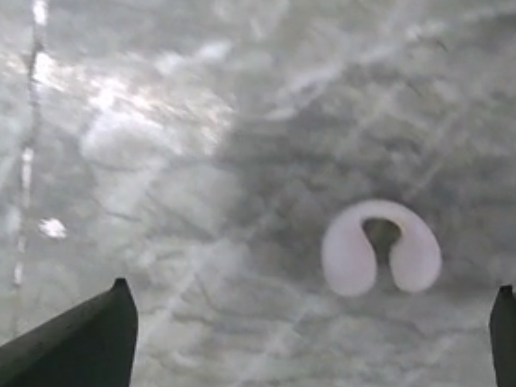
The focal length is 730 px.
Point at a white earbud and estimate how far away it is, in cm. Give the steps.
Pixel: (349, 257)
Opposite edges: (320, 250), (436, 243)
Span in pixels = √((436 - 320)² + (250 - 243)²) = 116 px
Physical span ≈ 2.9 cm
Distance = focal length · physical span / span in pixels = 730 · 2.9 / 116 = 18.2 cm
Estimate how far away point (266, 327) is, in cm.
19.3
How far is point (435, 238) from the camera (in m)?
0.177
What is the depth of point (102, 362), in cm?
12.8
